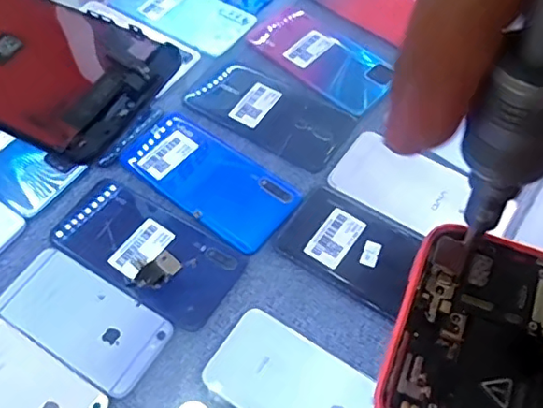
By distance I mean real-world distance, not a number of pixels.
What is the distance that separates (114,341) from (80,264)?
0.241 feet

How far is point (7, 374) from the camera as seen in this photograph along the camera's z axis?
1.369ft

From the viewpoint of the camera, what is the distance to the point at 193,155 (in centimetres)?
51.8

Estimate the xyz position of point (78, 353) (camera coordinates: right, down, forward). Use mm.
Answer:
(-144, 111, 425)

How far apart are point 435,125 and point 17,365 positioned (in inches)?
16.08

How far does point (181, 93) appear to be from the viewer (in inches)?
21.75

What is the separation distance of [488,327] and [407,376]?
2.4cm

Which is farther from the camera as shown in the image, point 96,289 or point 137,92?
point 96,289

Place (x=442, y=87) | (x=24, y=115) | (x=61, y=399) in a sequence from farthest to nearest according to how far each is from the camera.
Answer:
(x=61, y=399), (x=24, y=115), (x=442, y=87)

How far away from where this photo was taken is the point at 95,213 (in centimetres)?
49.1

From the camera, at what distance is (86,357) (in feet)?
1.391

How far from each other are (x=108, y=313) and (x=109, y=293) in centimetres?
1.7

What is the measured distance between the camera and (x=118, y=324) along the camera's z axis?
436mm

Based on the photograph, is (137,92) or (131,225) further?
(131,225)

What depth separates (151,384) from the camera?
41.6cm

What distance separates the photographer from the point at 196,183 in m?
0.505

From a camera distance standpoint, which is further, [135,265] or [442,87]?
[135,265]

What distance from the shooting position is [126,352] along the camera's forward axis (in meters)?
0.423

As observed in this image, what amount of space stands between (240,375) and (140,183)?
195 millimetres

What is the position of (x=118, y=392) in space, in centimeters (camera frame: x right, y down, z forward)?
(-11.0, 13.5, 40.9)

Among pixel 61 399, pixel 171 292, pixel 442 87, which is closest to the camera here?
pixel 442 87

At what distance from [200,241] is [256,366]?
0.377 ft

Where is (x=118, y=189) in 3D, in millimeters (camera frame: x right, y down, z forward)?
(-135, -13, 502)
